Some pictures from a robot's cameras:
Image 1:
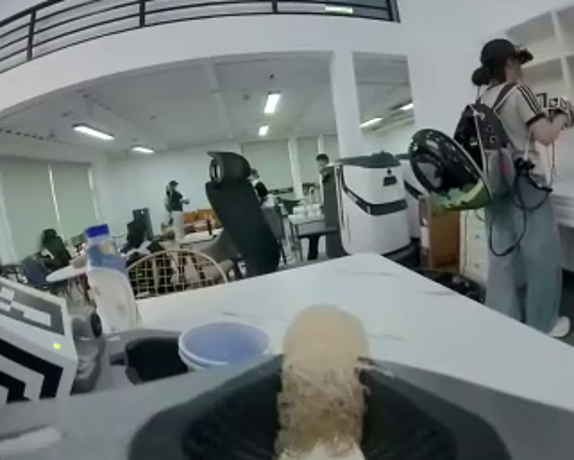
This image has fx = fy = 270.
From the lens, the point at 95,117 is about 390 centimetres away.
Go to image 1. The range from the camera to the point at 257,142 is 573 centimetres.
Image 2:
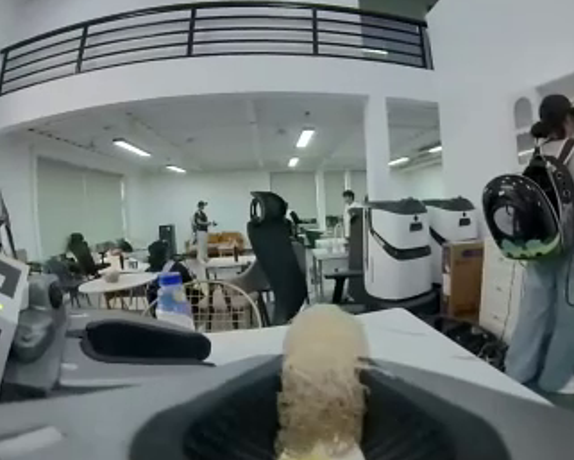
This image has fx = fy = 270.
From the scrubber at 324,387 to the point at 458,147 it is 328 centimetres.
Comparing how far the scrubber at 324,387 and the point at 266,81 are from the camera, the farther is the point at 266,81.
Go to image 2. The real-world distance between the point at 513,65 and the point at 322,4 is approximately 248 centimetres.
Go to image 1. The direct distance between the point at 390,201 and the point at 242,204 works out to 133 centimetres.
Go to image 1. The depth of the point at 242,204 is 131 centimetres.
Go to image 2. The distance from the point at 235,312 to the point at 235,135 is 392 centimetres.
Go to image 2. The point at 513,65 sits 164 centimetres from the camera.
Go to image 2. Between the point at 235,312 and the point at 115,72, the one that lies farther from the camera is the point at 115,72.
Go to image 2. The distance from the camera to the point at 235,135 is 484 centimetres.
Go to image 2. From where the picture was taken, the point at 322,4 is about 288 centimetres away.
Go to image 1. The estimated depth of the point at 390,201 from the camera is 209 centimetres.
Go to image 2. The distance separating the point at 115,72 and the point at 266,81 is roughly 176 centimetres.
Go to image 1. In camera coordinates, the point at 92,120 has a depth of 401 centimetres.
